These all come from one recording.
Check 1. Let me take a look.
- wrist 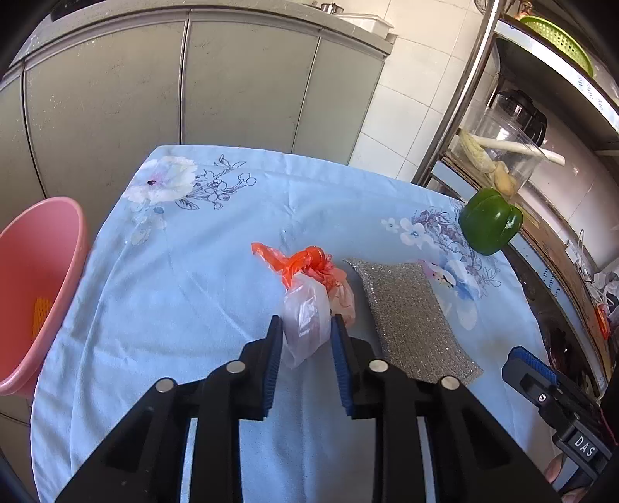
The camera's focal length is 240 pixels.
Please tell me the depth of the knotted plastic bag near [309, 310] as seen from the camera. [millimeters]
approximately 117 mm
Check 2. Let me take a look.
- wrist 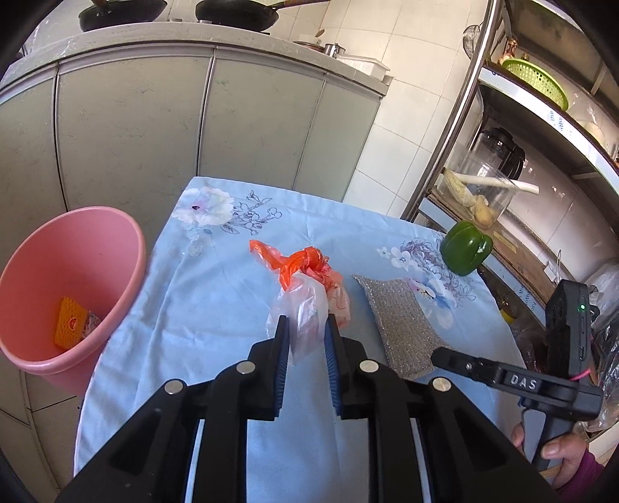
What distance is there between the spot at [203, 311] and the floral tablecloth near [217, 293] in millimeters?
approximately 23 mm
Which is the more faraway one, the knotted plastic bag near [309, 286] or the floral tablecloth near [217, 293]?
the floral tablecloth
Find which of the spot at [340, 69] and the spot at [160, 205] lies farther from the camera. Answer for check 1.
the spot at [340, 69]
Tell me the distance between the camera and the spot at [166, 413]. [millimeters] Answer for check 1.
approximately 51 mm
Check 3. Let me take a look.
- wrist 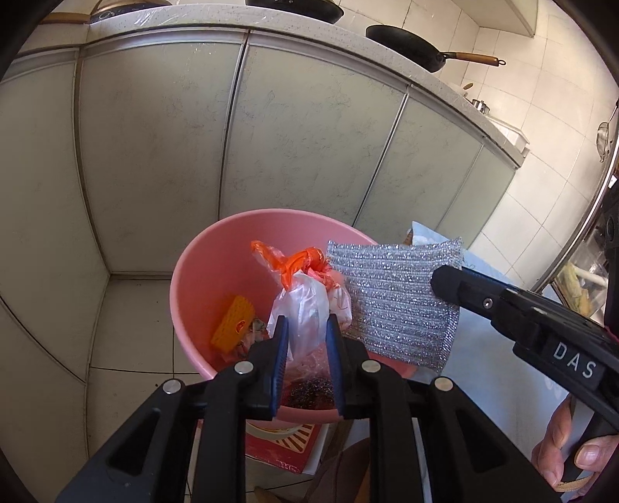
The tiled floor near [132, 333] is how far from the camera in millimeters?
approximately 527 mm
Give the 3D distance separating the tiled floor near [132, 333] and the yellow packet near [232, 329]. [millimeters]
approximately 487 mm
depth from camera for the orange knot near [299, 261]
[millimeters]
approximately 132 mm
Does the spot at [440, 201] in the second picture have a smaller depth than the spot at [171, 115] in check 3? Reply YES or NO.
NO
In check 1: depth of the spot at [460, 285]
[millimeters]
approximately 221 mm
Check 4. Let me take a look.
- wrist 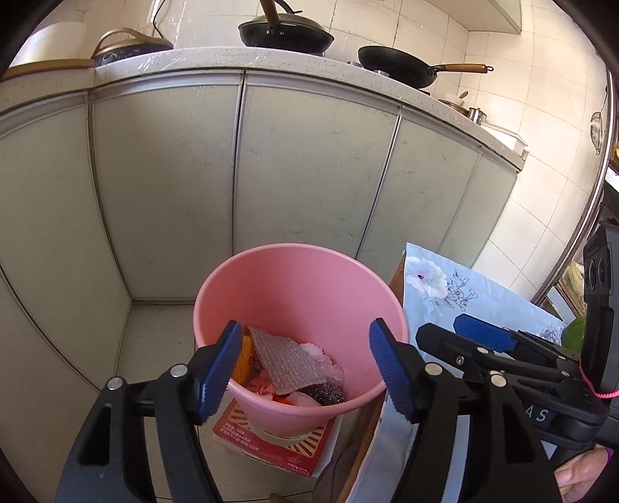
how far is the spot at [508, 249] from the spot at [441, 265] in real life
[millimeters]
approximately 885 mm
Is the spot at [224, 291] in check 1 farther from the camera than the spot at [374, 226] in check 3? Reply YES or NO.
NO
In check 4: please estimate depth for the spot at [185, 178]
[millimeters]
approximately 484 mm
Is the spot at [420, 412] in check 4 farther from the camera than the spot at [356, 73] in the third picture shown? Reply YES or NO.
NO
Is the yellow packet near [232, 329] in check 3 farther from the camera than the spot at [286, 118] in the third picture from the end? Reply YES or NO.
NO
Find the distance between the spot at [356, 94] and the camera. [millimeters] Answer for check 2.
approximately 754 mm
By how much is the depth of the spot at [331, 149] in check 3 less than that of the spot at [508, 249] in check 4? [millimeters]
313 mm
